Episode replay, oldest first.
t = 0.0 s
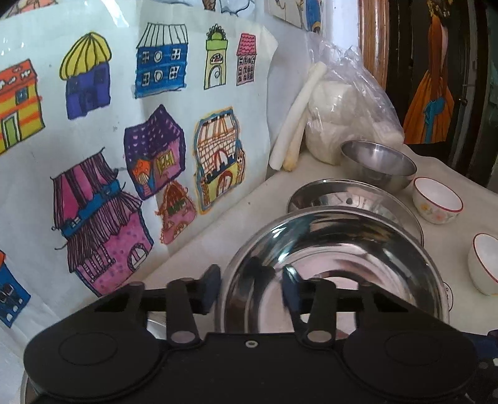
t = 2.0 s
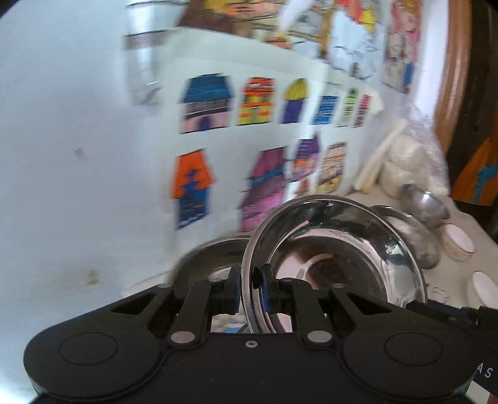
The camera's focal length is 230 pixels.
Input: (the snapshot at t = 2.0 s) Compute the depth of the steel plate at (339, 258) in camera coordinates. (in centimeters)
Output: About 19.8 cm.
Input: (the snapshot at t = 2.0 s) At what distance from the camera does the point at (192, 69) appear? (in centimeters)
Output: Somewhere near 15.0 cm.
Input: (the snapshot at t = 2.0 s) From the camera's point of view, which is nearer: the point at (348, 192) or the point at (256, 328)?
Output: Pretty sure it's the point at (256, 328).
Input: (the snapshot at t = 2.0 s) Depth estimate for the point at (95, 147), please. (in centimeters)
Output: I'd say 13.9 cm.
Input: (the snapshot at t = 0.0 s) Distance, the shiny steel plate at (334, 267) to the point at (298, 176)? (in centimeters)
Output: Around 19.0 cm, point to point.
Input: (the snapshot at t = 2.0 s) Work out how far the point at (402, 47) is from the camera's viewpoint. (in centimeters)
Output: Around 31.2 cm.
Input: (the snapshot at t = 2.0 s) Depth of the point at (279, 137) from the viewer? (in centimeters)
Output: About 25.2 cm from the camera.
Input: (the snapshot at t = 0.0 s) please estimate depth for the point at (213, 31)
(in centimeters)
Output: Around 16.6 cm.
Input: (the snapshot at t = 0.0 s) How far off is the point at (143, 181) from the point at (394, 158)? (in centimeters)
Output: The distance is about 36.1 cm.
